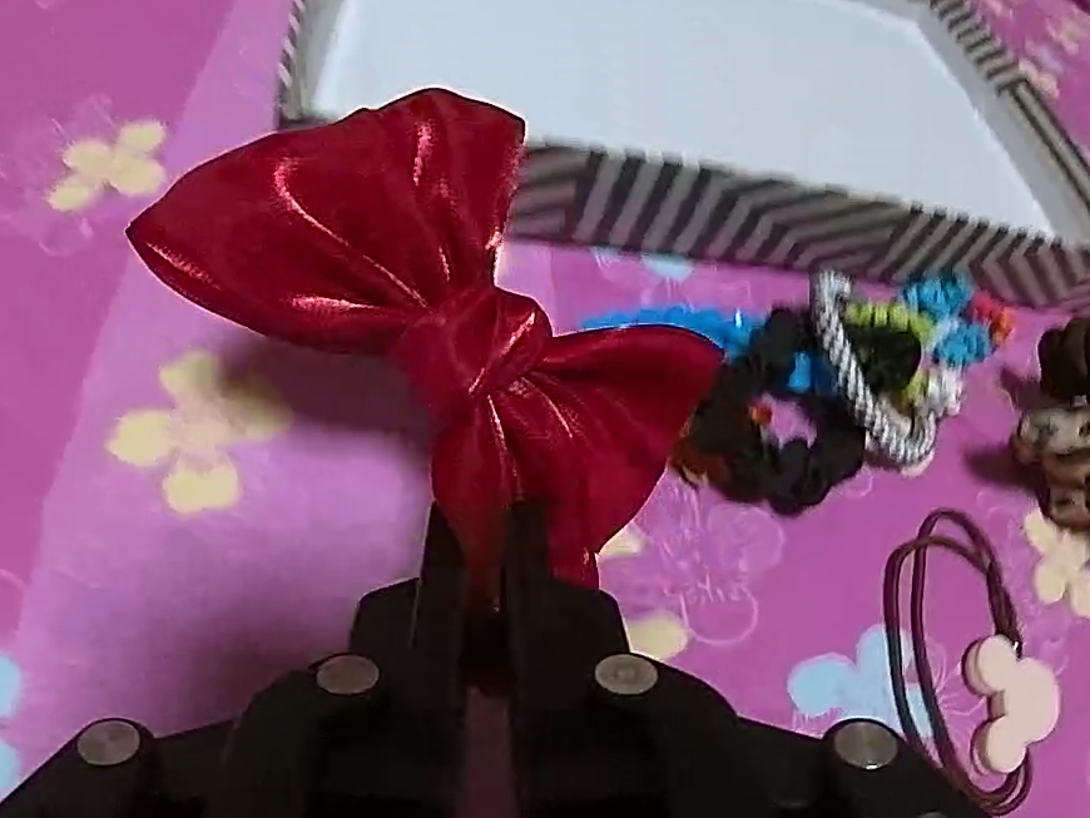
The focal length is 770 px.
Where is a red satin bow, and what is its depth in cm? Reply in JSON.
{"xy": [352, 234], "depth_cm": 12.7}
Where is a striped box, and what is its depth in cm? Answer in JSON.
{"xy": [575, 194], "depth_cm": 19.7}
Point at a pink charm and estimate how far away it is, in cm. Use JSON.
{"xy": [1021, 692], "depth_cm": 14.7}
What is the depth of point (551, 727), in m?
0.073
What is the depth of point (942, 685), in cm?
15.3
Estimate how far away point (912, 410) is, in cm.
19.9
